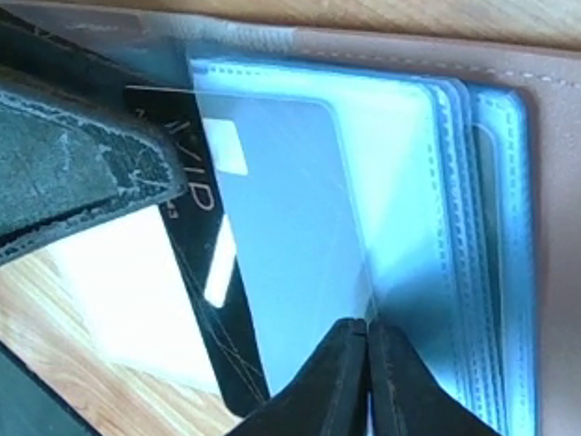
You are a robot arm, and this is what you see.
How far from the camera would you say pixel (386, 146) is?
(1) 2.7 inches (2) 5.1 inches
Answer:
2
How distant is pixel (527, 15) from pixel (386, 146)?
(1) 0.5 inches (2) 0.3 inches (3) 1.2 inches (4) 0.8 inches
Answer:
3
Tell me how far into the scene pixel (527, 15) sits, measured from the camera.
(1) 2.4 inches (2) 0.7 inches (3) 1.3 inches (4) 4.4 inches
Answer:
4
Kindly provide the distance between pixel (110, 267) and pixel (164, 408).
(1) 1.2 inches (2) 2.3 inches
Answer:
2
